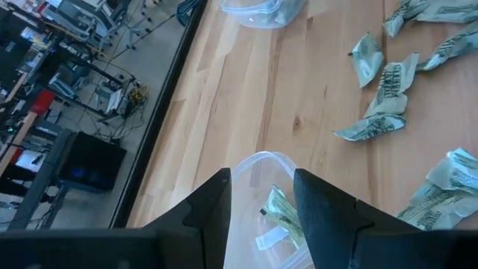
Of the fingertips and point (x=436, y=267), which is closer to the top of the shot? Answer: the fingertips
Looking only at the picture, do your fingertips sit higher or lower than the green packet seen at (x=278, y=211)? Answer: higher
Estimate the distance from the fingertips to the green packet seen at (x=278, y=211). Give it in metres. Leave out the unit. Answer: 0.117
